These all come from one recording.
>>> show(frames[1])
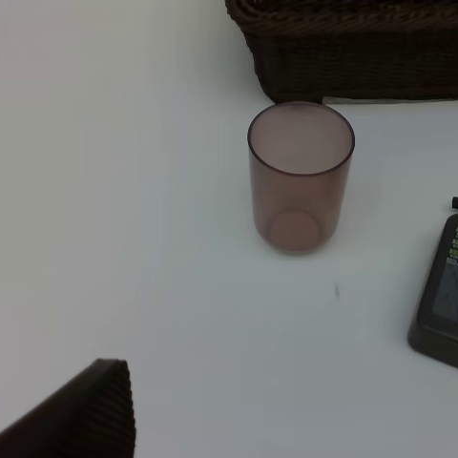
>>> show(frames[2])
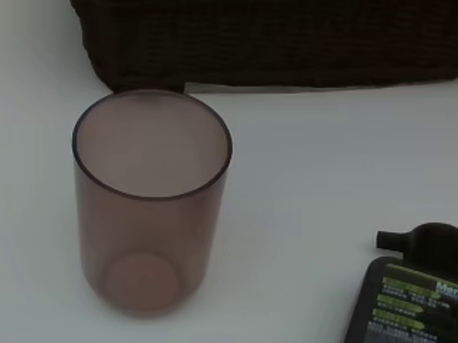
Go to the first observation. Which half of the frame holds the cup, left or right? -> right
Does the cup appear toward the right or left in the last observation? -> left
